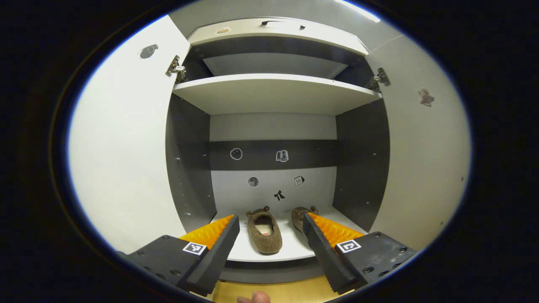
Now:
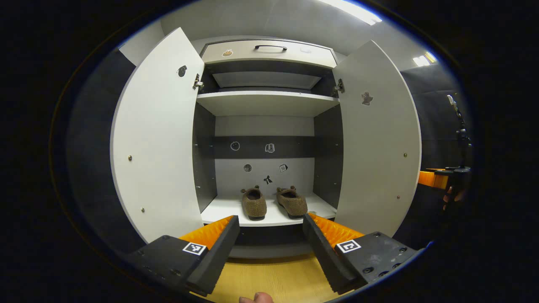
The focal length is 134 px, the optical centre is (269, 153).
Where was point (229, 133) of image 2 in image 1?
[228, 137]
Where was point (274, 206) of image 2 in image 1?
[289, 230]
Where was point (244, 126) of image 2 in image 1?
[247, 127]
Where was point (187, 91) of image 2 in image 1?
[159, 80]
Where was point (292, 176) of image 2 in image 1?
[310, 190]
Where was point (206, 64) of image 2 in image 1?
[193, 45]
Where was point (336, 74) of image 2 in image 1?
[371, 62]
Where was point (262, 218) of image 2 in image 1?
[276, 252]
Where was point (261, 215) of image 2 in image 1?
[275, 251]
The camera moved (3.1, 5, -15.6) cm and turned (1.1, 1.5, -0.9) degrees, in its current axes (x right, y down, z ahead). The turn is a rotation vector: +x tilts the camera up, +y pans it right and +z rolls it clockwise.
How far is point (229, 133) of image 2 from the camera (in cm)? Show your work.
Match in image 1: (228, 137)
Lens distortion: small
Corrected for the turn = (228, 137) rotated by (-1.1, -1.5, 0.9) degrees = (224, 139)
Parallax in y = 139 - 133 = 6 px, too small to triangulate
Depth by eye ≈ 63.1 cm
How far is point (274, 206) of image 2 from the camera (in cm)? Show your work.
Match in image 1: (289, 230)
Lens distortion: too large to triangulate
Depth by eye ≈ 50.8 cm
